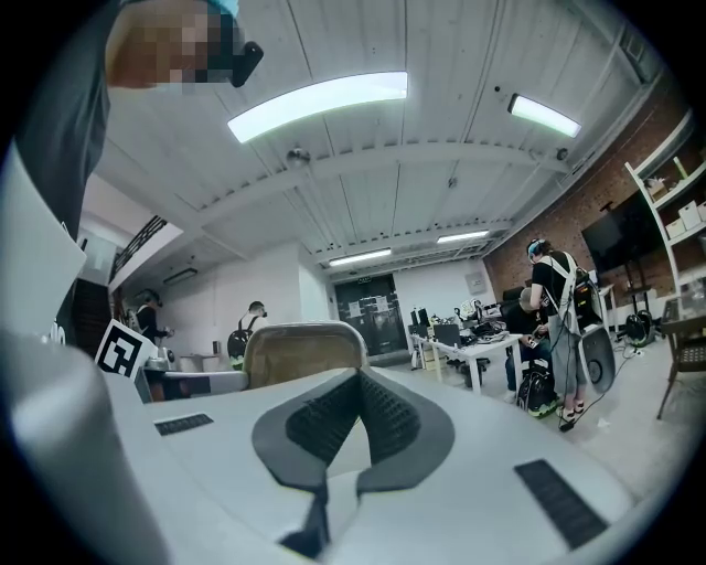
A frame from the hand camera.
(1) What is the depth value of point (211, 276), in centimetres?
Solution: It's about 311.3 cm away.
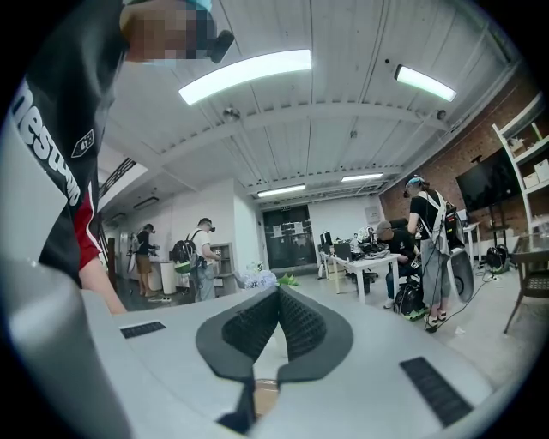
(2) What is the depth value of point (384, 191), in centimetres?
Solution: It's about 417.1 cm away.
